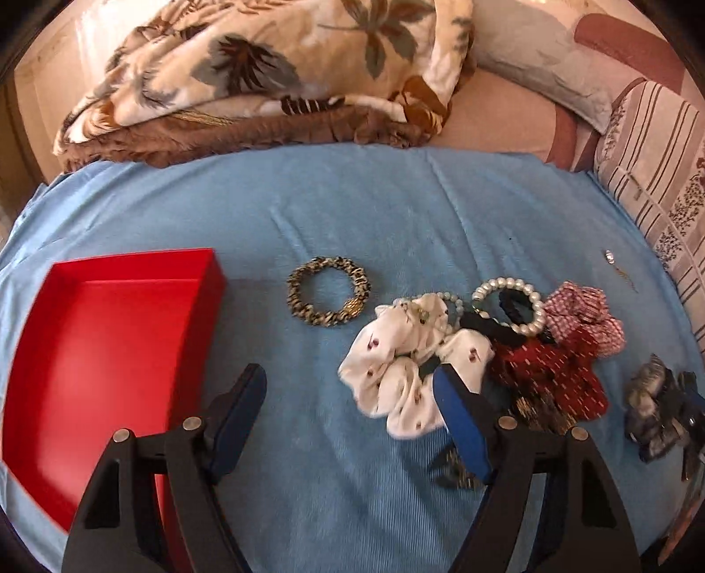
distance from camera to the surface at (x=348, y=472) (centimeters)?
13.1 centimeters
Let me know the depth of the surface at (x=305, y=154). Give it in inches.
12.6 inches
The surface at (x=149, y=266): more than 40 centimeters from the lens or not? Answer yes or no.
no
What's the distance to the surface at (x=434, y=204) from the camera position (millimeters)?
262 millimeters
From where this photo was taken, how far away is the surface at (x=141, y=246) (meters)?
0.217 meters
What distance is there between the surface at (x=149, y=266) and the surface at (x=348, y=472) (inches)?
8.4 inches
